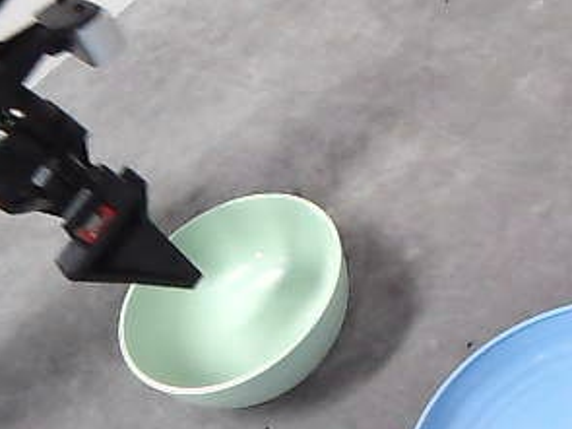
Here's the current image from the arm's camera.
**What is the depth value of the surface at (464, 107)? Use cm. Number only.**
59

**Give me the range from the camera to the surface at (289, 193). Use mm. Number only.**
606

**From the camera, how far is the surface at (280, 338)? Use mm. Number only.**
519

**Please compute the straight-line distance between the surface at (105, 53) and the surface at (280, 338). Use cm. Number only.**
19

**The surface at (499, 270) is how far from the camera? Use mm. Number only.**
484

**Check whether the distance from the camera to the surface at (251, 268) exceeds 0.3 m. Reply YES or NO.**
YES

